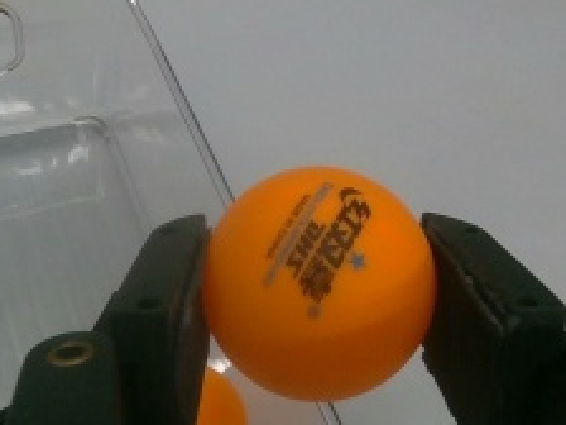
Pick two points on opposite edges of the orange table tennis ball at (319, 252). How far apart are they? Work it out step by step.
Real span ≈ 3.5 cm
Opposite edges: (319, 168), (319, 398)
Apparent span = 398 - 168 = 230 px
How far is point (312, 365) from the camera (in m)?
0.080
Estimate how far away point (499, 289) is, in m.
0.066
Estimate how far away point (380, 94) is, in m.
0.314
